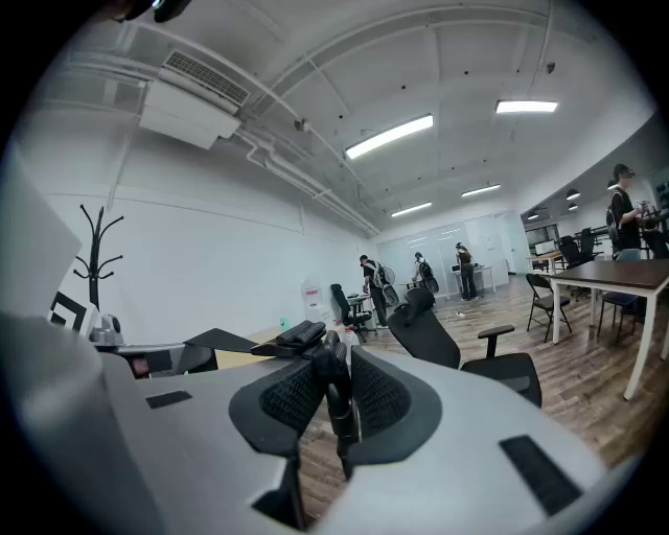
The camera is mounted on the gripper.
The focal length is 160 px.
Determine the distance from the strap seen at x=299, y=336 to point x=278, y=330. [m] approx 2.11 metres
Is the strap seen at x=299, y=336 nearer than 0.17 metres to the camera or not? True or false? true
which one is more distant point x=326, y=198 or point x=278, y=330 It's point x=326, y=198.
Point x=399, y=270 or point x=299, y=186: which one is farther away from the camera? Probably point x=399, y=270.
